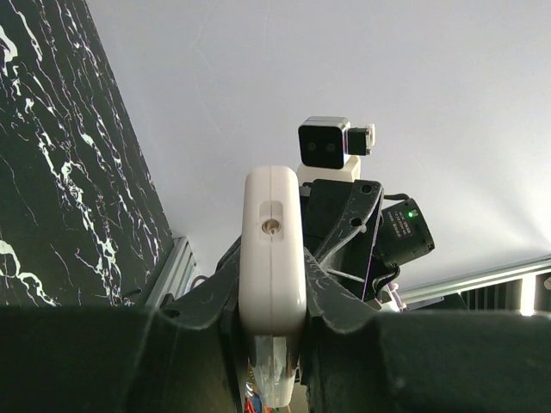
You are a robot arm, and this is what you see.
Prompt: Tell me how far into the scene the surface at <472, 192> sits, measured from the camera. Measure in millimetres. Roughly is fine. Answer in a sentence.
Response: It's roughly 796 mm from the lens.

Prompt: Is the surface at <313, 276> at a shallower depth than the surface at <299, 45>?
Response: yes

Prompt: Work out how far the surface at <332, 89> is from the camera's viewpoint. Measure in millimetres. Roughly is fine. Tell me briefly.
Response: Maybe 692 mm.

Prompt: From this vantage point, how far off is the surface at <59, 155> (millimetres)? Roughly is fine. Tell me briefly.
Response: Estimated at 390 mm.

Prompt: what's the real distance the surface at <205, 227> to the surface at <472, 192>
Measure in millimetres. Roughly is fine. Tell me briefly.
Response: Just about 641 mm.

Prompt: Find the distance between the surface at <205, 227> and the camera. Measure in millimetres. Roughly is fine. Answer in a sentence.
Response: That's 789 mm.

